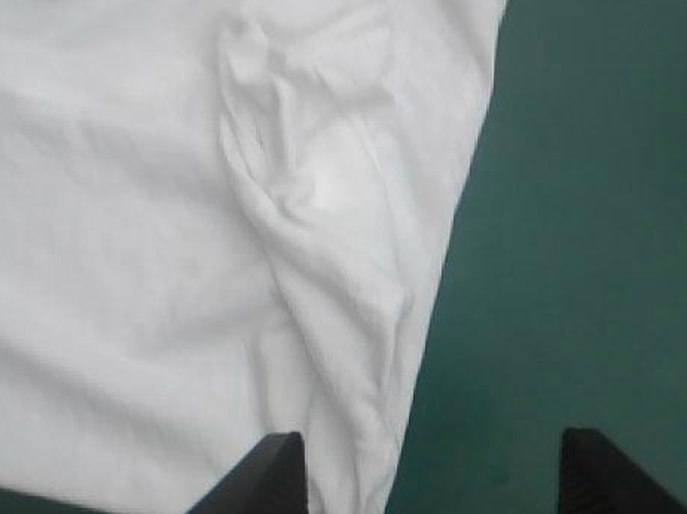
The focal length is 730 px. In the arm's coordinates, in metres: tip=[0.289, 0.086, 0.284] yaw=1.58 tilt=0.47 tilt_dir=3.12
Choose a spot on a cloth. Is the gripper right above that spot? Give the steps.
Cloth: pixel (204, 165)
Where the gripper would land: (407, 413)
Offset right in the image: about -0.098 m
Offset up in the image: about 0.112 m
Image right, in the arm's axes = (cos(yaw), sin(yaw)) = (cos(1.58), sin(1.58)) = (-0.009, 1.000)
Image up, in the arm's axes = (-sin(yaw), cos(yaw)) = (-1.000, -0.009)
Move = offset right * image right + offset up * image up = -0.098 * (-0.009, 1.000) + 0.112 * (-1.000, -0.009) = (-0.111, -0.099) m
New position = tip + move = (0.289, 0.086) + (-0.111, -0.099) = (0.178, -0.013) m
Length of the move = sqrt((-0.111)^2 + (-0.099)^2) = 0.149 m
Lined up (within 0.02 m)? 0.149 >= 0.02, so no
